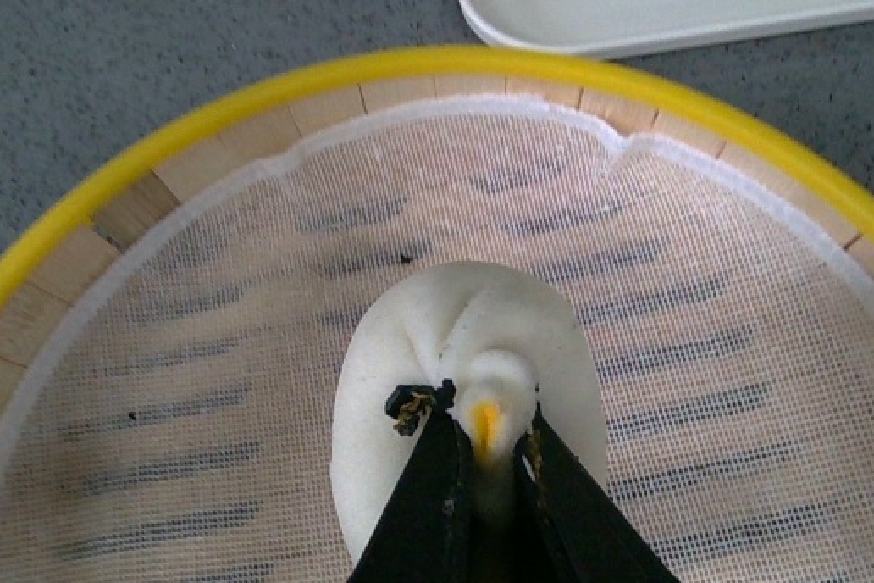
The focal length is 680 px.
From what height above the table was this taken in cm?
roughly 18.7 cm
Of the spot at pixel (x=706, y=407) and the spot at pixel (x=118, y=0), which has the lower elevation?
the spot at pixel (x=118, y=0)
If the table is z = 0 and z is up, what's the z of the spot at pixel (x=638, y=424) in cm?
roughly 2.8 cm
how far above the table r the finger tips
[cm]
roughly 8.4 cm
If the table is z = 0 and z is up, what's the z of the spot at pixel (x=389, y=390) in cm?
roughly 8.9 cm
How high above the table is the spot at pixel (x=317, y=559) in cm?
roughly 2.8 cm
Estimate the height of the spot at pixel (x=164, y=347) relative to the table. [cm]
roughly 2.9 cm
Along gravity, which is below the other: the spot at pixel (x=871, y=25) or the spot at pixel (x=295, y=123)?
the spot at pixel (x=871, y=25)
